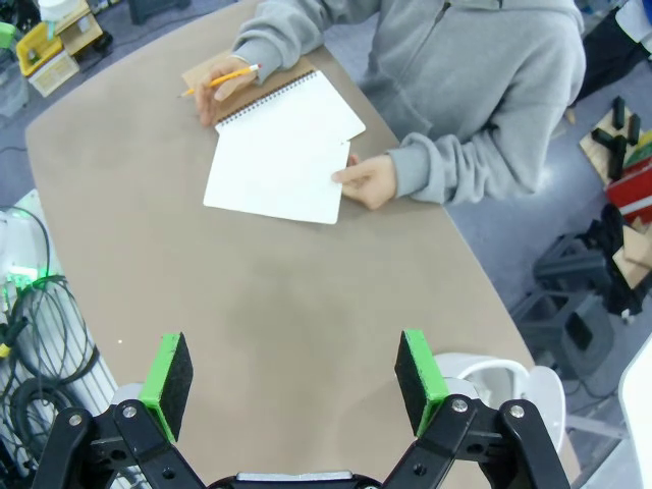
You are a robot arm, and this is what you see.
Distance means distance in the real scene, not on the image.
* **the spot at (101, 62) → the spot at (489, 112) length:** 184.7 centimeters
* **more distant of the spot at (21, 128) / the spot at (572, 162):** the spot at (572, 162)
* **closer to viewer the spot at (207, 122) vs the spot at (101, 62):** the spot at (207, 122)
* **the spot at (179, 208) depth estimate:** 54.3 centimeters
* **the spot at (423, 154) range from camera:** 51.4 centimeters
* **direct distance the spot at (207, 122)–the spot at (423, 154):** 33.9 centimeters
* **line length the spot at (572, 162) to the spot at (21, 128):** 294.7 centimeters
